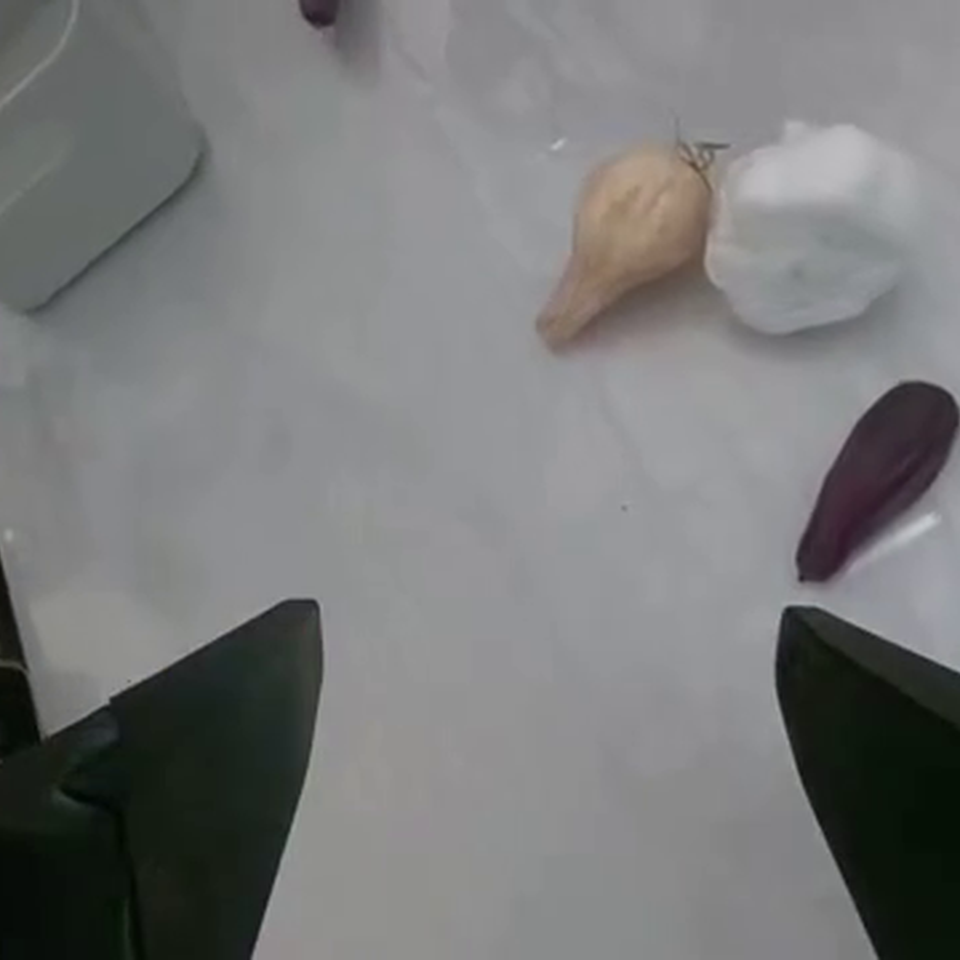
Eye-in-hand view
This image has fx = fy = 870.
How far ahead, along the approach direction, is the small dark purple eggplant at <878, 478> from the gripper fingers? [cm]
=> About 11.5 cm
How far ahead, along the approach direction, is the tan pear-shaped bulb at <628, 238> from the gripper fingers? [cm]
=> About 16.9 cm
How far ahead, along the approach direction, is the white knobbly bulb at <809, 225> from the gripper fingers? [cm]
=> About 13.4 cm
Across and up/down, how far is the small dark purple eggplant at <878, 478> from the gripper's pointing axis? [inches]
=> Right: 3.7 in / down: 0.8 in
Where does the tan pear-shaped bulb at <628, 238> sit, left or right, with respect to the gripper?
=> Right
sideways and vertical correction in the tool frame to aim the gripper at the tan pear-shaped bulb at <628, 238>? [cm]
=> Right: 3.4 cm / up: 3.4 cm
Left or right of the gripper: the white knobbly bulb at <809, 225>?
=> Right
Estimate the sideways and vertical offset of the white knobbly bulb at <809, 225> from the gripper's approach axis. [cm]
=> Right: 7.5 cm / up: 4.1 cm
